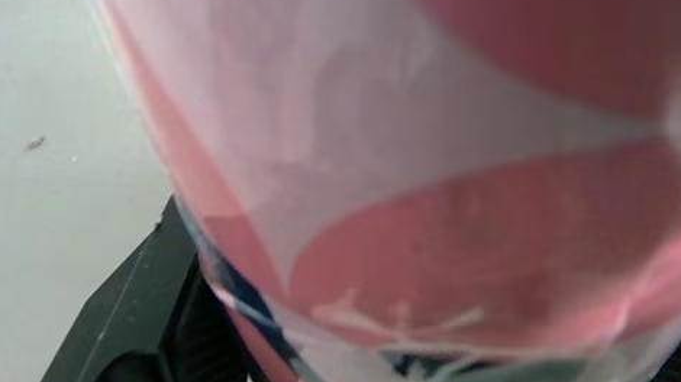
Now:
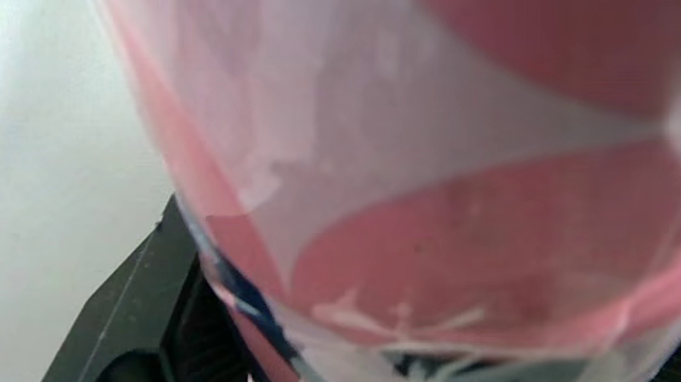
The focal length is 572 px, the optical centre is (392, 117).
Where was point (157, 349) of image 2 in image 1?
on the gripper
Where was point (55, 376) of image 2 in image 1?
on the gripper
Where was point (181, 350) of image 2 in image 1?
on the gripper
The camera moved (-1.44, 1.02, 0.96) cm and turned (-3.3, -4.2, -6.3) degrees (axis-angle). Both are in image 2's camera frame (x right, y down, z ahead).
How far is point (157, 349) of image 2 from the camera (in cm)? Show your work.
In image 1: it moves with the camera, so can't triangulate
Depth by eye ≈ 5.9 cm
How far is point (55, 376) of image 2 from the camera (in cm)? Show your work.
In image 1: it moves with the camera, so can't triangulate
Depth by eye ≈ 5.8 cm
